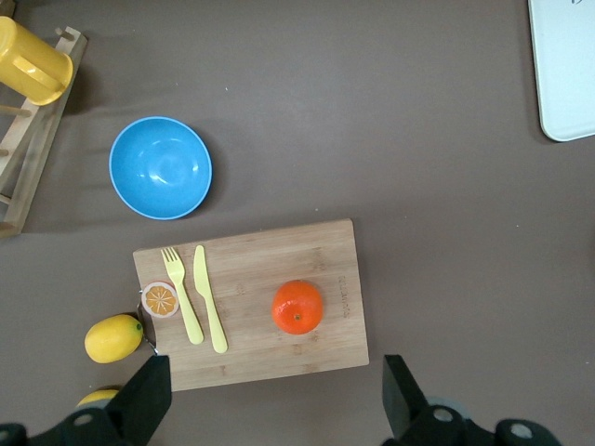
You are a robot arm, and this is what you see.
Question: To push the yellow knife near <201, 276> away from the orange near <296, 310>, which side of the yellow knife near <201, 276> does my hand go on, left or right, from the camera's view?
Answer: right

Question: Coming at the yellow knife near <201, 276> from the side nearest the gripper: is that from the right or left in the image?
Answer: right

